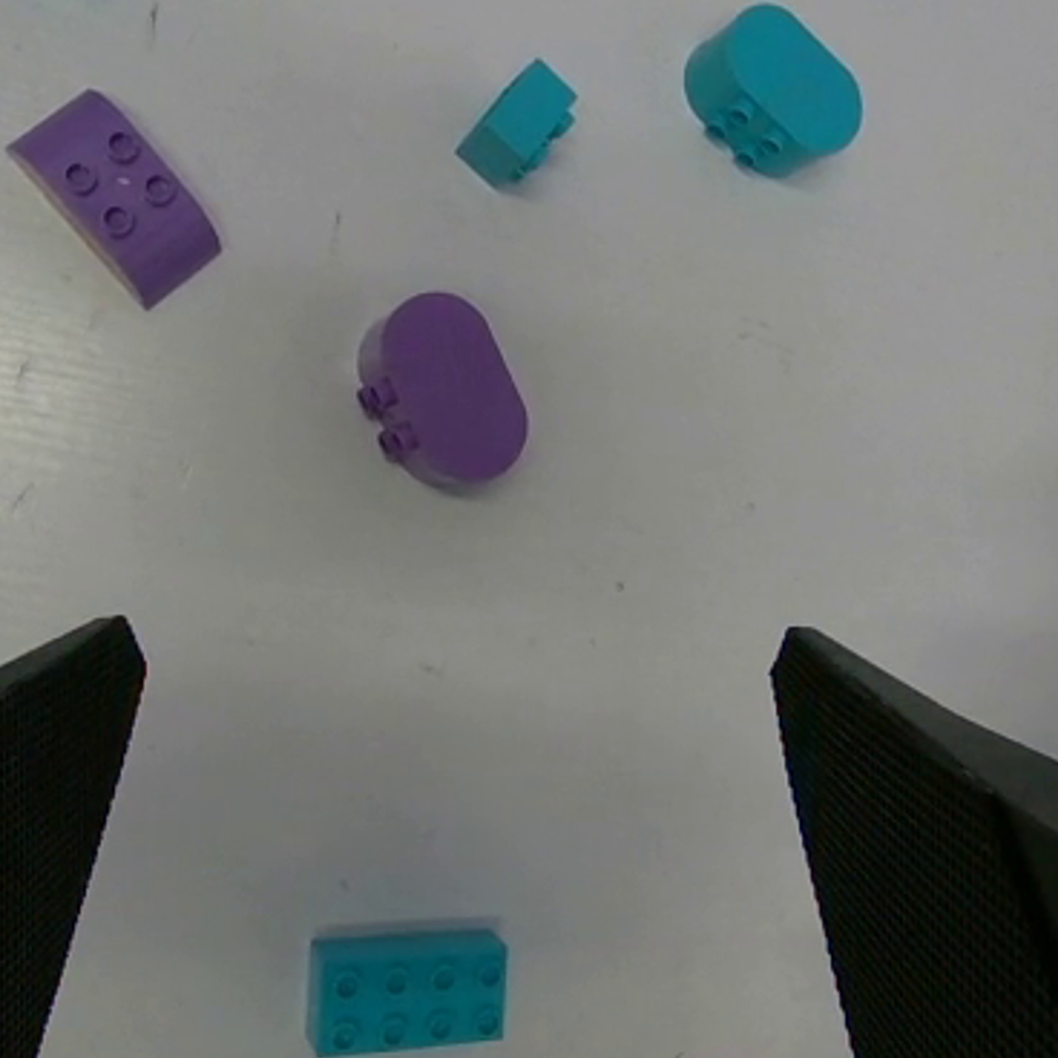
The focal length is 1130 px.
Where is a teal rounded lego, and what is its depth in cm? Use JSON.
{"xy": [771, 96], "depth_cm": 40.3}
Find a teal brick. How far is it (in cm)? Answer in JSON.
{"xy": [406, 990], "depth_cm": 35.7}
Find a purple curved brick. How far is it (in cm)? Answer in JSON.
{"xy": [438, 386], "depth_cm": 35.5}
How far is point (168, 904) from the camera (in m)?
0.351
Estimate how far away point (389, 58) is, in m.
0.383
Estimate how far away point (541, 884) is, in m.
0.396
